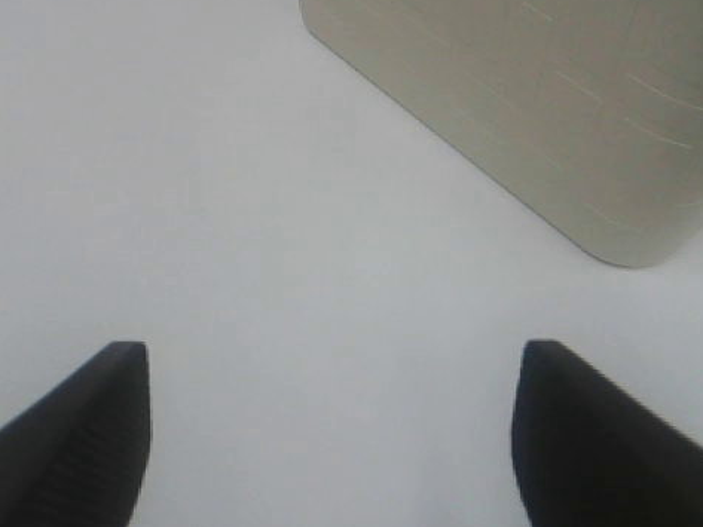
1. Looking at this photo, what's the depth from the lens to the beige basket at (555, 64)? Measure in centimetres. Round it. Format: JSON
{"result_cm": 35}
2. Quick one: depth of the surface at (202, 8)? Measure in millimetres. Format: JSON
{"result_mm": 565}
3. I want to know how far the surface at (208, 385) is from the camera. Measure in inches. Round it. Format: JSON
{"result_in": 15}
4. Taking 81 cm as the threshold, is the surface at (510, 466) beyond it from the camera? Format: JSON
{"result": false}
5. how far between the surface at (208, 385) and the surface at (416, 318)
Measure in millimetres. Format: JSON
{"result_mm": 115}
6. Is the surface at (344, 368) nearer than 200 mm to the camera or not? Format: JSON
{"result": false}
